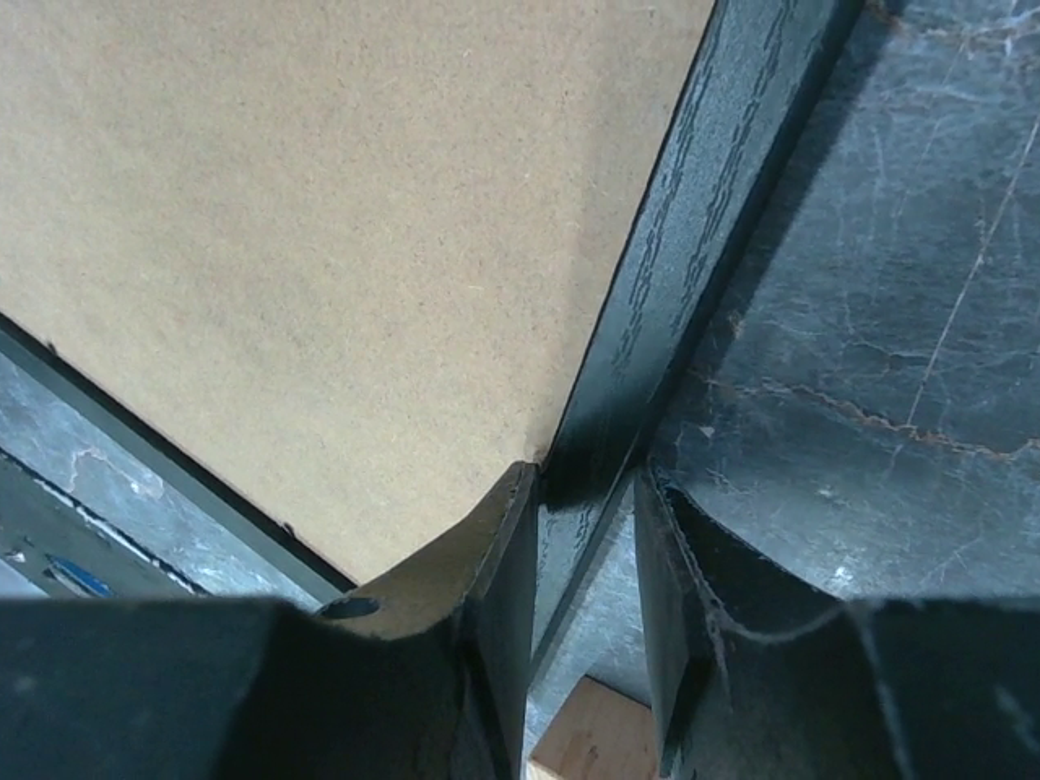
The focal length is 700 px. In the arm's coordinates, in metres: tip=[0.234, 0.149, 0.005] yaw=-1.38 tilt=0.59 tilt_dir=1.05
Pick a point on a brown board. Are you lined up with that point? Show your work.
Brown board: pixel (286, 202)
Where the gripper would land: (589, 470)
Offset right in the image: about -0.073 m
Offset up in the image: about 0.049 m
Image right, in the arm's axes = (cos(yaw), sin(yaw)) = (cos(-1.38), sin(-1.38)) = (0.190, -0.982)
Image up, in the arm's axes = (-sin(yaw), cos(yaw)) = (0.982, 0.190)
Move = offset right * image right + offset up * image up = -0.073 * (0.190, -0.982) + 0.049 * (0.982, 0.190) = (0.034, 0.081) m
New position = tip + move = (0.234, 0.149) + (0.034, 0.081) = (0.268, 0.230) m
Length of the move = sqrt(0.034^2 + 0.081^2) = 0.088 m
Lined up (within 0.02 m)? 0.088 >= 0.02, so no
